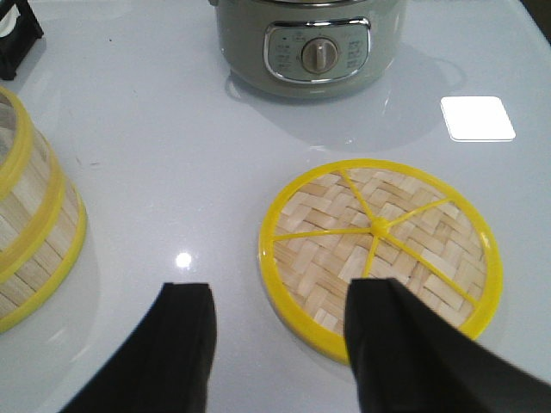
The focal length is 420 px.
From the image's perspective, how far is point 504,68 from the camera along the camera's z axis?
0.597 metres

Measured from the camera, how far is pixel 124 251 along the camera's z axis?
0.431 metres

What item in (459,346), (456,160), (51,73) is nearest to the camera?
(459,346)

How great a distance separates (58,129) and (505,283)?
0.540 m

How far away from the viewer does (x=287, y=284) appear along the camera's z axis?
374mm

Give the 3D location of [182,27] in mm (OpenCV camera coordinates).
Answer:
(-146, -274, 693)

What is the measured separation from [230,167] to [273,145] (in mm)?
61

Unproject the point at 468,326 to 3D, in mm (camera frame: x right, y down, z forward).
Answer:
(160, 106, 350)

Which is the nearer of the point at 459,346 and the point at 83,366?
the point at 459,346

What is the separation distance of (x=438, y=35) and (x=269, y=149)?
34.8 centimetres

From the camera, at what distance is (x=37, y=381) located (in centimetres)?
35.6

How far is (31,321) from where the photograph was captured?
38.9 centimetres

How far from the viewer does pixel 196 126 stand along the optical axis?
54.5cm

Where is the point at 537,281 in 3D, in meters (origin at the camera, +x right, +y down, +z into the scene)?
(0.247, 0.079, 0.398)

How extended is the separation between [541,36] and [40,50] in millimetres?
766

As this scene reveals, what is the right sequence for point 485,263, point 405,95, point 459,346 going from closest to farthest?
1. point 459,346
2. point 485,263
3. point 405,95

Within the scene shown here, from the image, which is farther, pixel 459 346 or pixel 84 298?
pixel 84 298

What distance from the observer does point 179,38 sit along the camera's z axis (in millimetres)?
675

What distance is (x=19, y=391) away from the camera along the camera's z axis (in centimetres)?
35.2

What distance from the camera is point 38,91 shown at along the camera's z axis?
0.600 metres

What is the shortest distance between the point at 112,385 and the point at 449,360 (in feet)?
0.186

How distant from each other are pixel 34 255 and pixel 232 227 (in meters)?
0.182

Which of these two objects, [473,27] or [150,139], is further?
[473,27]
